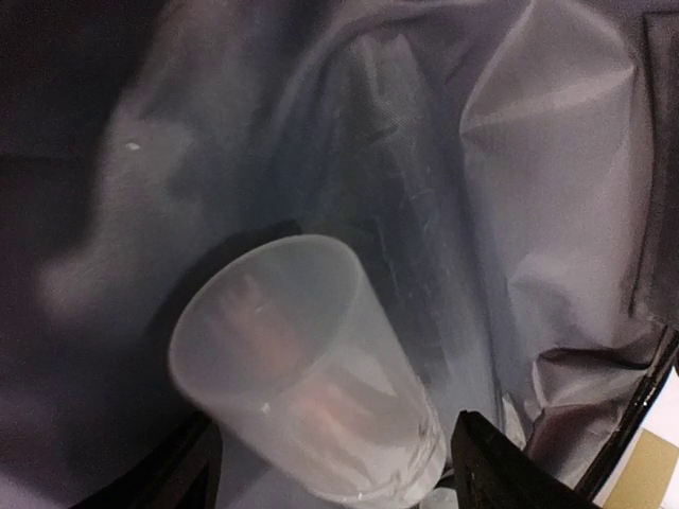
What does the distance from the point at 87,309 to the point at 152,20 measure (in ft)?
0.198

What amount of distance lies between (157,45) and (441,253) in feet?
0.330

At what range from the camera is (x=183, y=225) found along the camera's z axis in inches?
3.06

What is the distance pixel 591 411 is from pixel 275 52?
33.7 centimetres

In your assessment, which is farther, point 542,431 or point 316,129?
point 542,431

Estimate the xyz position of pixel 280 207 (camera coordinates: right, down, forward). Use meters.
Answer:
(-0.014, -0.010, 0.087)

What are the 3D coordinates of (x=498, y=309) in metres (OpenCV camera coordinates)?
(0.086, 0.031, 0.177)

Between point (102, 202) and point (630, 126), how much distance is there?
20.4 cm

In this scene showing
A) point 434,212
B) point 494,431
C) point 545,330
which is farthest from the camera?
point 545,330

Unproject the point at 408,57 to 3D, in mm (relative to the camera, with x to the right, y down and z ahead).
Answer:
(18, -46, 78)

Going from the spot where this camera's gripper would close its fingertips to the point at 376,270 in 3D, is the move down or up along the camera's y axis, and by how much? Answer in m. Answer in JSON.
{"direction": "up", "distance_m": 0.045}

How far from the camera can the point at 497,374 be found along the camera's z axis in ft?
0.660

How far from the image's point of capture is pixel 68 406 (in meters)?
0.063

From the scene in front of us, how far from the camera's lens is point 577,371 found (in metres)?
0.244

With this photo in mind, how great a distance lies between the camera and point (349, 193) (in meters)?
0.091

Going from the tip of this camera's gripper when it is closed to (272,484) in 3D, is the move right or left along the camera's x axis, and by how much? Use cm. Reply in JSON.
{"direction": "left", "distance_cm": 2.5}

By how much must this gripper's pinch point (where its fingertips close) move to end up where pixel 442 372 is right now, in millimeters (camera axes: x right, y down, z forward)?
(47, 2, 55)

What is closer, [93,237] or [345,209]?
[93,237]

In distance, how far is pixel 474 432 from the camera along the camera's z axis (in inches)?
3.15

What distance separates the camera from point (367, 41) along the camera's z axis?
2.71 inches

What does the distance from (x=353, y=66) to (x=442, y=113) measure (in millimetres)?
40

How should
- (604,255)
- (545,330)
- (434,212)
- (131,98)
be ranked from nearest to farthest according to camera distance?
(131,98) → (434,212) → (604,255) → (545,330)

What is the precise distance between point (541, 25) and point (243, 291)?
0.145 m

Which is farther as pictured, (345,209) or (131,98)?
(345,209)

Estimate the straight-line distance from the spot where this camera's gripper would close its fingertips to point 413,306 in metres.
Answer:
0.050

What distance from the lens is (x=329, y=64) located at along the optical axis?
7.0 centimetres

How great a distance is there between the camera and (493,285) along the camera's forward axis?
0.165m
